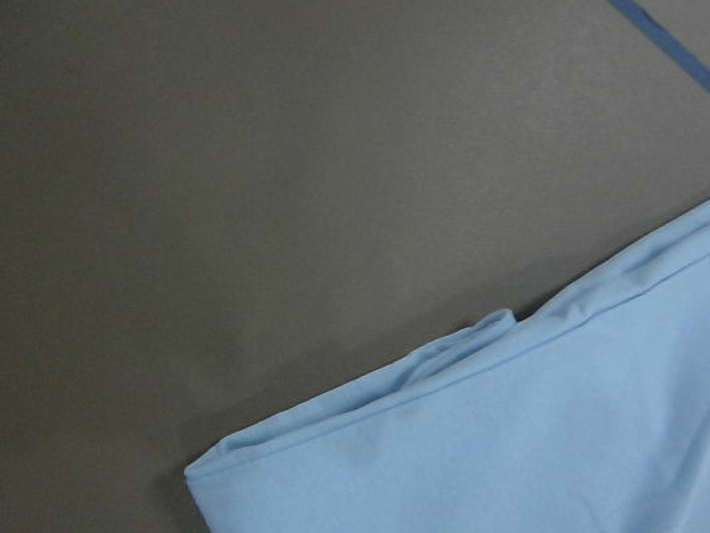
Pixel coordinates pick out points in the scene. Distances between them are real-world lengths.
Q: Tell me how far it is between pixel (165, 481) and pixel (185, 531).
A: ~1.7 cm
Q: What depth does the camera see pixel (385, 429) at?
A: ~21.8 cm
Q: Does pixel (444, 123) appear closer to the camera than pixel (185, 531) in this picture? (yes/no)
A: No
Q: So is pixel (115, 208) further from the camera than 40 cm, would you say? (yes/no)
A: No
